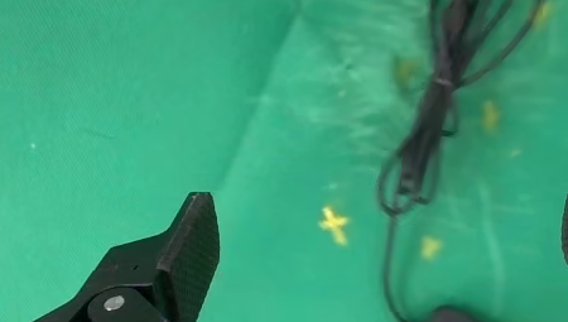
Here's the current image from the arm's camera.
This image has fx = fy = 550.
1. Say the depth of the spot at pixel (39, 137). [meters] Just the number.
0.255
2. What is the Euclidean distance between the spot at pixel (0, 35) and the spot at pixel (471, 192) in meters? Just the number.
0.233
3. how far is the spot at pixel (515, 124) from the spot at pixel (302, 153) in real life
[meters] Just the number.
0.117
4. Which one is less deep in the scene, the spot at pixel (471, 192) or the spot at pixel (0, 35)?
spot at pixel (0, 35)
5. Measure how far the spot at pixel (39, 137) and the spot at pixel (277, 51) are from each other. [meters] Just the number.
0.110
